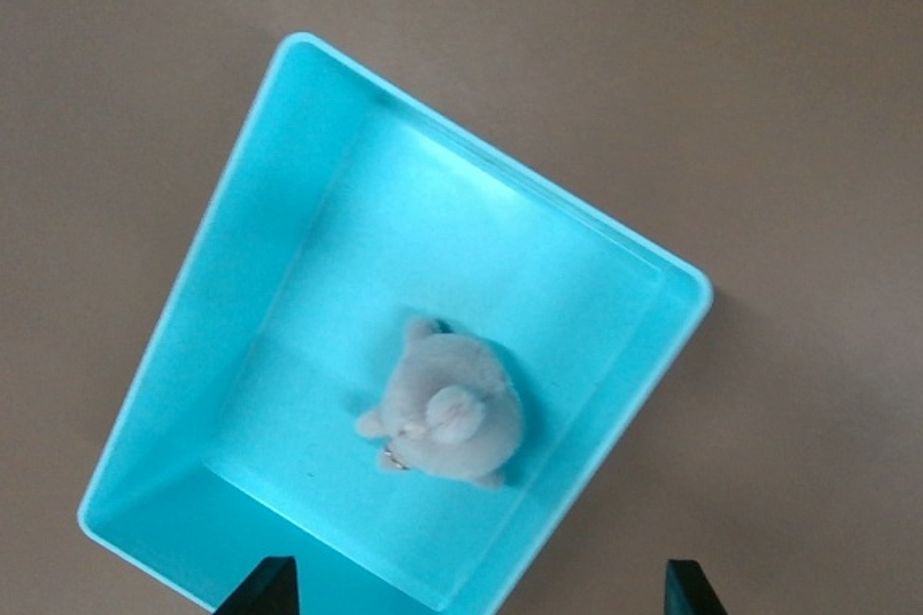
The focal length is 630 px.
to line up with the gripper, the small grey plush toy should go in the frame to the right.
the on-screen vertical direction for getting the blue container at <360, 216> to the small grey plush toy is down
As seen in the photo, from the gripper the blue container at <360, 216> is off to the left.
